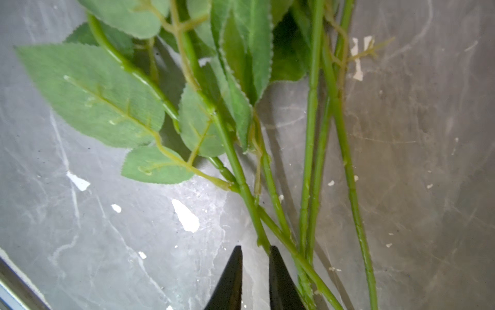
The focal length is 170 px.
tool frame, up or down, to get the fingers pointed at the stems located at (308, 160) up
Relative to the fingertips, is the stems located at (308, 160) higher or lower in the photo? higher
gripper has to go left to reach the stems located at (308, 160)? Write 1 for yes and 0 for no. 0
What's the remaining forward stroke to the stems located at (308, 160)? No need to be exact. 0.04 m
